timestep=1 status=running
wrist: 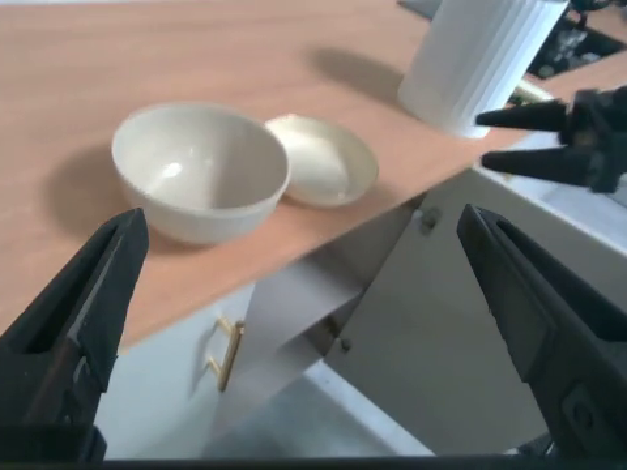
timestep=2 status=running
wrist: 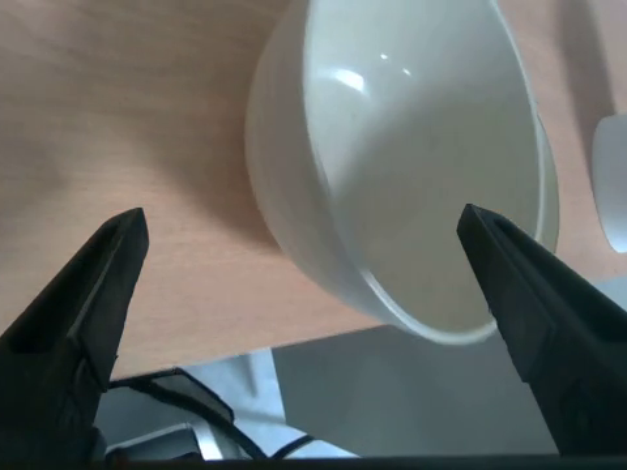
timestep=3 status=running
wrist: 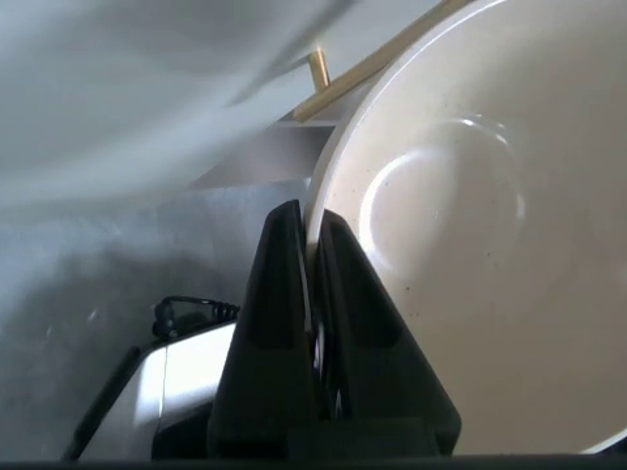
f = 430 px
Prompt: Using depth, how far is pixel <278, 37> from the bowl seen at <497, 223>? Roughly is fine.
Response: 5 in

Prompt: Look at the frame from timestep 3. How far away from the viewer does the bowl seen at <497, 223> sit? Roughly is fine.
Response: 7 in

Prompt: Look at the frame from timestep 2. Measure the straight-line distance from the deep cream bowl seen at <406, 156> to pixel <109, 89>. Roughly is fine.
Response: 5 in

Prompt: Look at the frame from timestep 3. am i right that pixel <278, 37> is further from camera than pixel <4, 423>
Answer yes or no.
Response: no

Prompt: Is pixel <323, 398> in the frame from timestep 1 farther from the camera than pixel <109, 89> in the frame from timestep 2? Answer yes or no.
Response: yes

